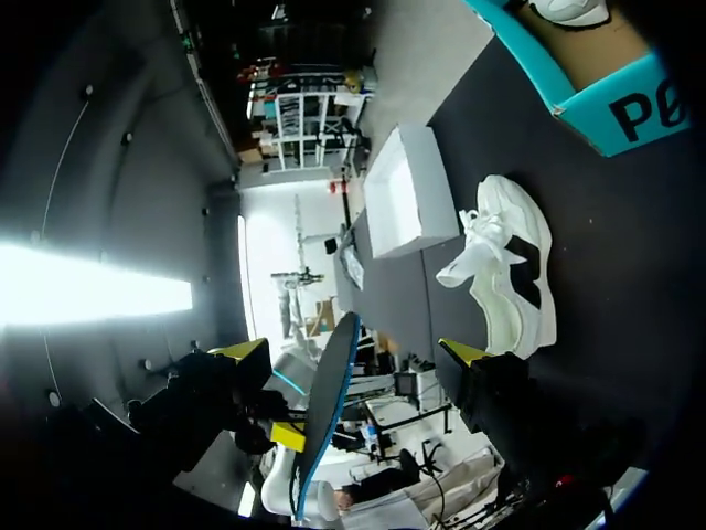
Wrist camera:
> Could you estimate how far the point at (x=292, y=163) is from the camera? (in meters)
4.806 m
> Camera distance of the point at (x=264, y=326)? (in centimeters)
449.7 cm
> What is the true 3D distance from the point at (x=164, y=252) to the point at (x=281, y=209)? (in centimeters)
271.5 cm
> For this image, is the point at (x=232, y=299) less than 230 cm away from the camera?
No
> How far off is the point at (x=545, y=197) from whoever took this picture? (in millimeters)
247 mm
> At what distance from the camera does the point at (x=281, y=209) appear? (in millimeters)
4855 mm
